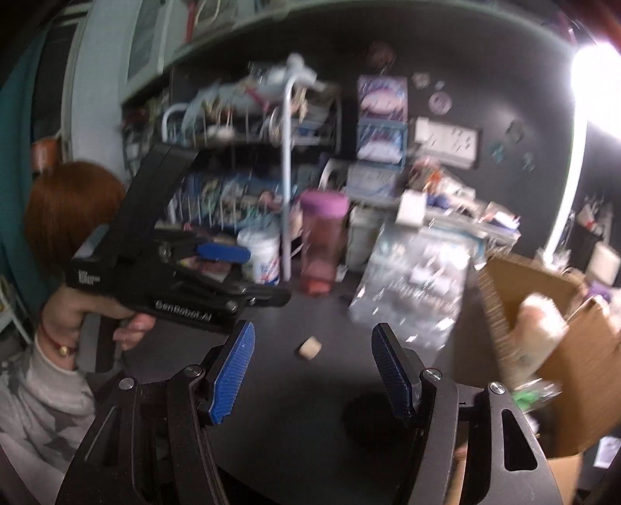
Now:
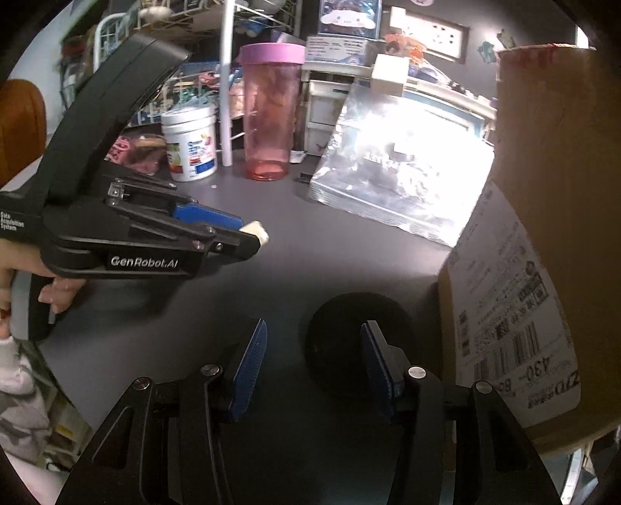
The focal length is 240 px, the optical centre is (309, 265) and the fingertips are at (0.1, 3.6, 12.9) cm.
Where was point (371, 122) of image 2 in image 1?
[396, 253]
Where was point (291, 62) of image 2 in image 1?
[337, 214]
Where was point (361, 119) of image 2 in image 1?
[388, 251]
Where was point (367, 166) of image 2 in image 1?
[390, 292]
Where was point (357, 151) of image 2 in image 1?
[385, 279]
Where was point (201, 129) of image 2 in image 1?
[269, 254]
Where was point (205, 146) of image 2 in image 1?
[272, 267]
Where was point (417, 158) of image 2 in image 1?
[428, 284]
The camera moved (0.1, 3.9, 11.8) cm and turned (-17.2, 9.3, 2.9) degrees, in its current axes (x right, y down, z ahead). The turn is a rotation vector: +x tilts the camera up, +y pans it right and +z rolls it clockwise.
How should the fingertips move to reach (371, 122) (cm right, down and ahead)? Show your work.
In image 1: (396, 253)
Lens distortion: too large to triangulate
Estimated depth ~ 24.1 cm
Right of the camera ~ 7.3 cm
Down from the camera ~ -16.9 cm
Offset = (right, down, depth) - fingertips = (7.3, -16.9, 24.1) - (0.1, 3.6, 12.9) = (7.2, -20.5, 11.2) cm
If I closed now, would that point be between the fingertips? no
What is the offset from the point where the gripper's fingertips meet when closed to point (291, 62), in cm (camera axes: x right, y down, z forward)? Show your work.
In image 1: (337, 214)
Lens distortion: too large to triangulate
Estimated depth ~ 17.6 cm
Right of the camera ~ -1.9 cm
Down from the camera ~ -20.5 cm
Offset = (right, down, depth) - fingertips = (-1.9, -20.5, 17.6) - (0.1, 3.6, 12.9) = (-2.0, -24.1, 4.7) cm
If I closed now, would that point be between the fingertips? no
